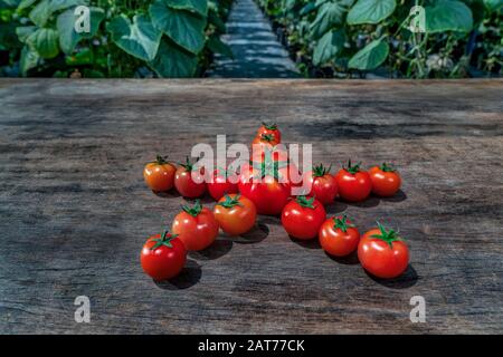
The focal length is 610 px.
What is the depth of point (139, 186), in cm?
74.0
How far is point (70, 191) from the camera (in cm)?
73.1
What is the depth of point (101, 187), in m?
0.74
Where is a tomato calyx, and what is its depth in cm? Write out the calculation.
Location: (387, 235)
Opposite edges: (378, 227), (401, 240)
Apparent span = √((401 − 378)² + (240 − 227)²) = 26 px
Real span ≈ 2.6 cm
Depth = focal length × real span / apparent span = 610 × 2.6 / 26 = 61.0 cm
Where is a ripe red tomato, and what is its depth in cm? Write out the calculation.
Location: (266, 185)
Opposite edges: (253, 162), (281, 212)
Apparent span = √((281 − 253)² + (212 − 162)²) = 57 px
Real span ≈ 6.3 cm
Depth = focal length × real span / apparent span = 610 × 6.3 / 57 = 67.4 cm
